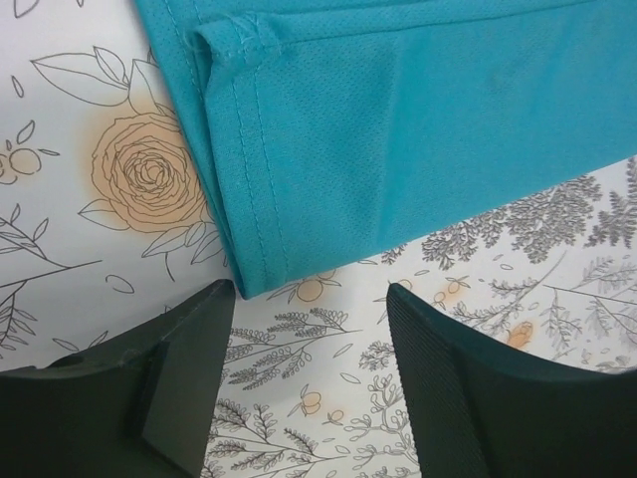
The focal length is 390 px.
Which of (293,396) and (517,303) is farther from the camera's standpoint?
(517,303)

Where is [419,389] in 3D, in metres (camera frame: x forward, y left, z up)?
(0.101, -0.028, -0.038)

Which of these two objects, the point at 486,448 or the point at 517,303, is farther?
the point at 517,303

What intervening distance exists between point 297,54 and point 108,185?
0.08m

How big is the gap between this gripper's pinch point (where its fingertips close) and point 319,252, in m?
0.02

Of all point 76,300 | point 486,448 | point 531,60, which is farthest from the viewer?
point 531,60

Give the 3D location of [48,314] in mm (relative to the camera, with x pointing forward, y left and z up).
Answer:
(137, 93, -25)

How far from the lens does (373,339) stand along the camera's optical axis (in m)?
0.19

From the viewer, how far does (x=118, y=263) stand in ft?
0.46

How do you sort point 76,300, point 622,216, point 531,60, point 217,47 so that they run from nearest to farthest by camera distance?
point 217,47, point 76,300, point 531,60, point 622,216

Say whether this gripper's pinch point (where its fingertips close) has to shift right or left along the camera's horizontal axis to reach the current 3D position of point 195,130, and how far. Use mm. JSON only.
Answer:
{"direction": "left", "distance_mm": 37}

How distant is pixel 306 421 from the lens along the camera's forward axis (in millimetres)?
195

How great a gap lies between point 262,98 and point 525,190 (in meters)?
0.13

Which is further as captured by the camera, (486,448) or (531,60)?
(531,60)

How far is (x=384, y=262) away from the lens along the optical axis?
0.579 ft

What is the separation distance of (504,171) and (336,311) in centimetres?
9.9

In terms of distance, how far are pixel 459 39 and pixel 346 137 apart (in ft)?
0.20

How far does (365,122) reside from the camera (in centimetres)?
14.1

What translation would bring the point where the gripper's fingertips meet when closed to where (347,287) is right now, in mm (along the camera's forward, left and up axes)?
(25, -18, -2)

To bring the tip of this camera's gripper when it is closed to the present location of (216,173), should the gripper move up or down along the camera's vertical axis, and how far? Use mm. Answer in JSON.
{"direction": "up", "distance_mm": 42}

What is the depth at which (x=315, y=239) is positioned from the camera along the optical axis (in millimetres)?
152

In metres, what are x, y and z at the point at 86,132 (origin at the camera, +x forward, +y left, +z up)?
(0.122, 0.071, 0.035)

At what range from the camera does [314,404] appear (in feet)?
0.63

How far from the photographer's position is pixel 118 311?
0.14 metres

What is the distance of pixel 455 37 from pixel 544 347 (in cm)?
19.1

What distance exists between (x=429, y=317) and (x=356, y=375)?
0.10 m

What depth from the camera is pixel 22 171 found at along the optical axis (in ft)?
0.39
